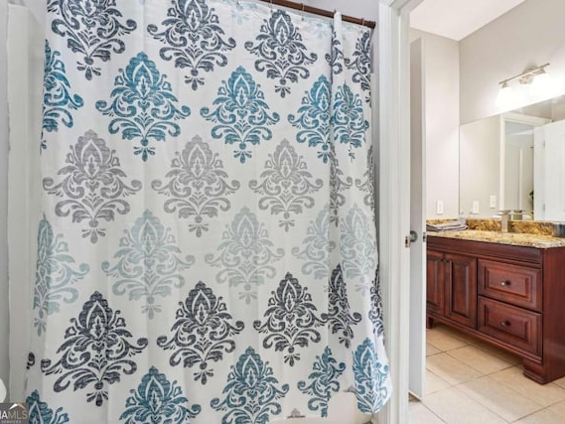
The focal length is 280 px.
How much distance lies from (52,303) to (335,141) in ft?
3.86

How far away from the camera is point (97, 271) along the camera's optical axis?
3.17ft

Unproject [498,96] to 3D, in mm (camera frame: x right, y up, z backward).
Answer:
(1964, 1044, -2577)

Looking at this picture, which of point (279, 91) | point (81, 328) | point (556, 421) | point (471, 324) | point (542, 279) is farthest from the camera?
point (471, 324)

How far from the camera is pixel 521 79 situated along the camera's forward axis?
2376mm

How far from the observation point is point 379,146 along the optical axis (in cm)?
135

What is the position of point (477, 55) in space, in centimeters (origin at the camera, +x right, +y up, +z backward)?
(190, 153, -278)

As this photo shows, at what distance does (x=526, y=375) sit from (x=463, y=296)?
59 centimetres

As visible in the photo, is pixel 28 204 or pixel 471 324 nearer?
pixel 28 204

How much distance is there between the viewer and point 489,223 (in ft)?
8.71

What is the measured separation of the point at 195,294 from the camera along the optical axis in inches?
42.2

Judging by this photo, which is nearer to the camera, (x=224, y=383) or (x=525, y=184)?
(x=224, y=383)

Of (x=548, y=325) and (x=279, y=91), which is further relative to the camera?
(x=548, y=325)

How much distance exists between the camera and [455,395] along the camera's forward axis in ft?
5.58

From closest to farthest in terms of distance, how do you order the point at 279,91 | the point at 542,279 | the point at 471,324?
the point at 279,91 < the point at 542,279 < the point at 471,324

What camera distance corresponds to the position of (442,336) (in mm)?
2505

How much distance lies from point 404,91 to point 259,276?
1.06 m

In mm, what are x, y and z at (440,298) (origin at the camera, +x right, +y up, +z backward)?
(1353, -739, -2434)

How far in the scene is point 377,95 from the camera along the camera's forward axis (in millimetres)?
1355

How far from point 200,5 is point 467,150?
9.21 feet

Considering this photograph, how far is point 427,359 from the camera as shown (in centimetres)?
212

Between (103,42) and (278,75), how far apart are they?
24.7 inches

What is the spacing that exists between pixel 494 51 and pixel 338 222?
8.76 feet
